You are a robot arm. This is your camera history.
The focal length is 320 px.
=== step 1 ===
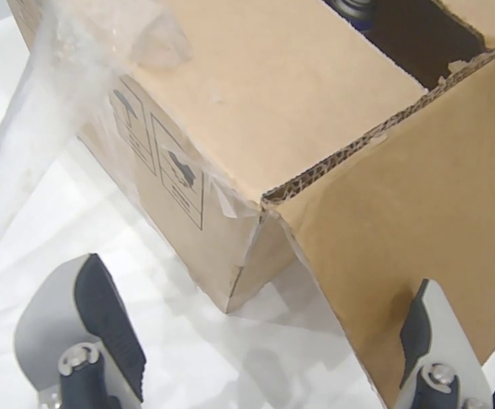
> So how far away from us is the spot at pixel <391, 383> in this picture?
Around 12.3 cm
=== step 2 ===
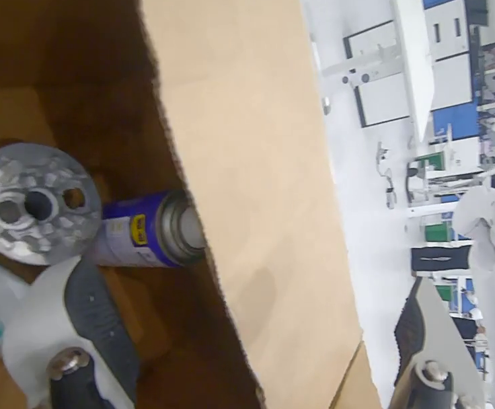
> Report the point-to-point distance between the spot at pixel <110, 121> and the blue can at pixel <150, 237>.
Around 12.1 cm
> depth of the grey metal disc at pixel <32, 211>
Around 17.4 cm
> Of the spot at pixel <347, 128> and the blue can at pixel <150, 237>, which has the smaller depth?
The blue can at pixel <150, 237>
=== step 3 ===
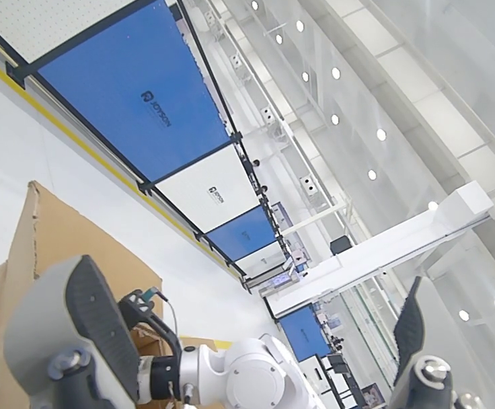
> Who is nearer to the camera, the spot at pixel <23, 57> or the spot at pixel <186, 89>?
The spot at pixel <23, 57>
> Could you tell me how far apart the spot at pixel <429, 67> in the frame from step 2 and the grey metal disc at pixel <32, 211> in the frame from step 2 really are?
Around 194.2 cm
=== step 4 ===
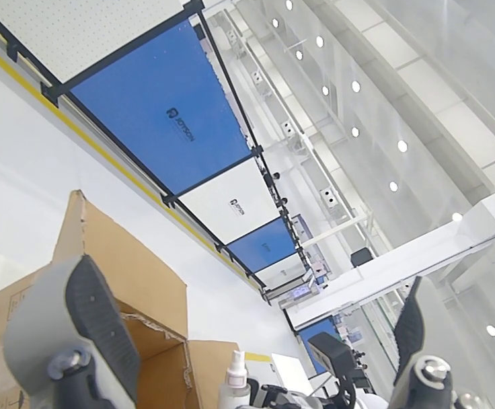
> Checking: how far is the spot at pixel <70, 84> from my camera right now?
Around 224.4 cm
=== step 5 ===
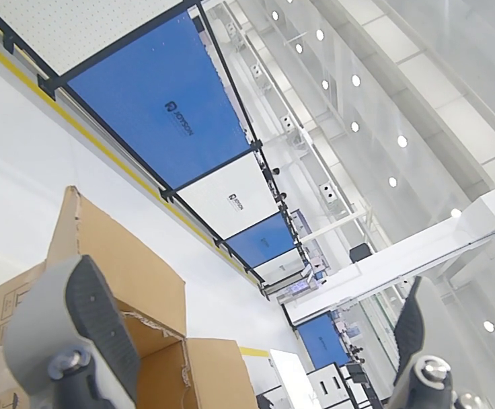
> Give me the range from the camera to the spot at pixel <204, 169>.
Around 330.7 cm
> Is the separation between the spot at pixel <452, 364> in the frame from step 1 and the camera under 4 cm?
No
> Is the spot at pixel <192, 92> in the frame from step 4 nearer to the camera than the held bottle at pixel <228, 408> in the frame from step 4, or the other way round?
The held bottle at pixel <228, 408> in the frame from step 4
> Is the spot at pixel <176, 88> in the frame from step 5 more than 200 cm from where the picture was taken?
Yes
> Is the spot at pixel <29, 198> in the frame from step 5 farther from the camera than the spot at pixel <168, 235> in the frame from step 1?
Yes
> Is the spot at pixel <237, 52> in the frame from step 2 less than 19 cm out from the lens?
Yes
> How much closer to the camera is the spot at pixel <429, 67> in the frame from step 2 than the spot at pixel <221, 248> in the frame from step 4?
266.7 cm
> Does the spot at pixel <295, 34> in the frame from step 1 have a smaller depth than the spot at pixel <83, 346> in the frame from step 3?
No
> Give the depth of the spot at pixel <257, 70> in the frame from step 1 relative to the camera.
Around 13.7 cm
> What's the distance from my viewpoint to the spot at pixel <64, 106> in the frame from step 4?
Around 233.4 cm
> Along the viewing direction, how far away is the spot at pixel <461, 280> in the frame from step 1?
Around 14.7 cm
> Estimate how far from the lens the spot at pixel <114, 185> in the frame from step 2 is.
Around 25.1 cm
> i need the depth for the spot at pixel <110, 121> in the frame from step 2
Around 25.5 cm
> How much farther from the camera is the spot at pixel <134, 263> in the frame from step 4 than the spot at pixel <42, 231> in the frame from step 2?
34.8 cm
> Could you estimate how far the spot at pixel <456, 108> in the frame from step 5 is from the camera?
Around 575.1 cm
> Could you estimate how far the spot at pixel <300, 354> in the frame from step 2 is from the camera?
Around 15.8 cm
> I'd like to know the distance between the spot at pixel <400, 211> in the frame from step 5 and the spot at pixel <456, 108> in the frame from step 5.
Around 253.9 cm
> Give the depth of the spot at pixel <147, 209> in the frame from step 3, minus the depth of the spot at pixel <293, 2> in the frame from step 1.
295.7 cm
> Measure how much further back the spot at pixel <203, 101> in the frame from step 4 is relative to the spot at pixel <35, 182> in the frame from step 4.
Around 111.2 cm
